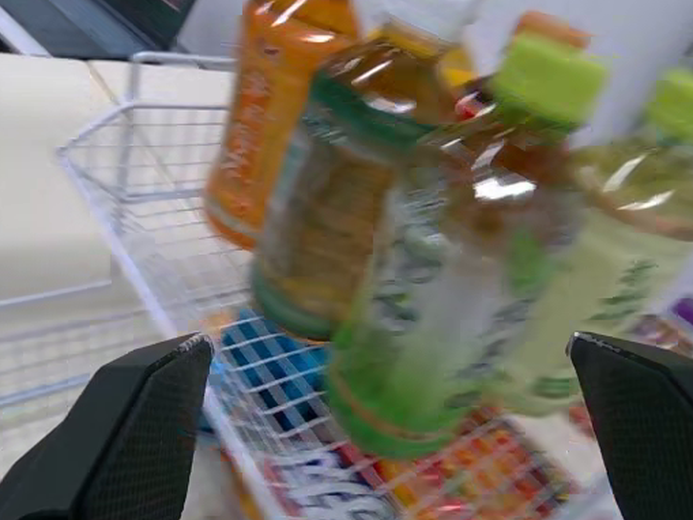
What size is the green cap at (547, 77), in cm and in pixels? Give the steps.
Actual size ≈ 2.6 cm
Edge pixels: (503, 61), (596, 96)
Apparent size = sqrt((596 - 503)^2 + (96 - 61)^2) = 99 px
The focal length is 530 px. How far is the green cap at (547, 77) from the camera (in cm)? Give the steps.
Distance = focal length * actual size / apparent size = 530 * 2.6 / 99 = 13.9 cm
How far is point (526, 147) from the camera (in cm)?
14.7
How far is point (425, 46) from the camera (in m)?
0.178
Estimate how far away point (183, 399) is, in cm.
8.7
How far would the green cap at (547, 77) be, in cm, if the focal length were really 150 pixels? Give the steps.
Distance = focal length * actual size / apparent size = 150 * 2.6 / 99 = 3.9 cm
